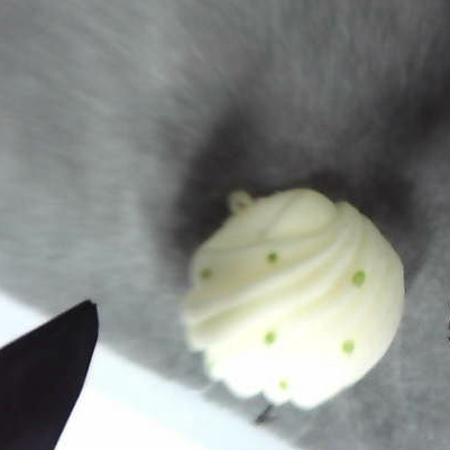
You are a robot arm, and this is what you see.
Jaw opening for the ribbed bun at (293, 295)?
Answer: 0.056 m.
Range to the ribbed bun at (293, 295)?
Answer: 0.120 m.
